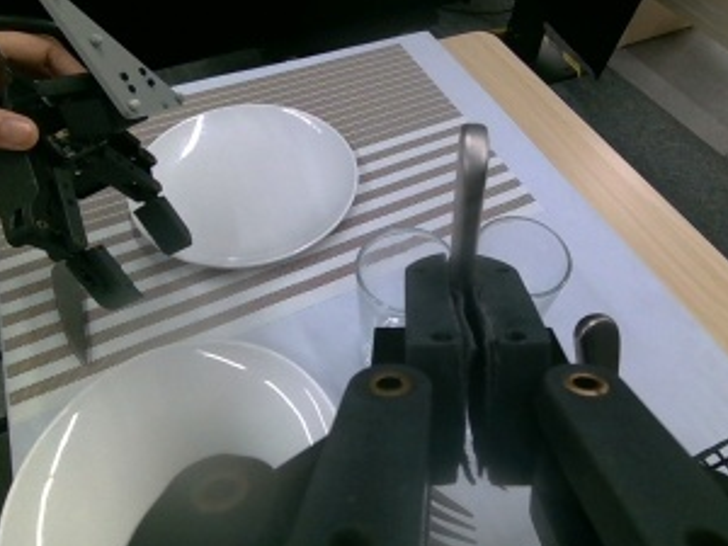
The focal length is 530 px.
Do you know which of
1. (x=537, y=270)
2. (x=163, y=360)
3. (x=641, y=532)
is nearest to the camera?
(x=641, y=532)

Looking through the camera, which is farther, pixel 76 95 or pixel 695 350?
pixel 695 350

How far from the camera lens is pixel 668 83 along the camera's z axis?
1.693 m

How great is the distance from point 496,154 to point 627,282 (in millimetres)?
185

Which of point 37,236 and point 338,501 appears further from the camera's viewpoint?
point 37,236

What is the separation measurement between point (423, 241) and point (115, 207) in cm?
30.5

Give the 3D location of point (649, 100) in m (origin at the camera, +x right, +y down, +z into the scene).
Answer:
(0.937, -0.567, 1.640)

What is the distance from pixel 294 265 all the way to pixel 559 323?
0.224m

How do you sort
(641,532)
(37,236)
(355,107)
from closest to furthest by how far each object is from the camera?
1. (641,532)
2. (37,236)
3. (355,107)

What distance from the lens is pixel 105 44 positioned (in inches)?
11.78

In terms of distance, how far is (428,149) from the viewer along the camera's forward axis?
535 mm

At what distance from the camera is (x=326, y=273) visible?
0.448 meters

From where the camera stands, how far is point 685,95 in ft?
5.419

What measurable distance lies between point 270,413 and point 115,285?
0.425 ft

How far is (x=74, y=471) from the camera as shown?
347 mm

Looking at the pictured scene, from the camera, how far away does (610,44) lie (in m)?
1.345

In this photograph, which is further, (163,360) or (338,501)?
(163,360)

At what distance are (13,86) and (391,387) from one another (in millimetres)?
324

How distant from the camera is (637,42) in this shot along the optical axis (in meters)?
1.830

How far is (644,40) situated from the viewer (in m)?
1.830

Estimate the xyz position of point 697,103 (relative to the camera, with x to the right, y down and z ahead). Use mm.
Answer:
(1100, -561, 1629)

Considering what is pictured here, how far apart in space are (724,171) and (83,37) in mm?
1686

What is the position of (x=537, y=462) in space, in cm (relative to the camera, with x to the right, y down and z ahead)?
(2.6, 2.8, 7.7)
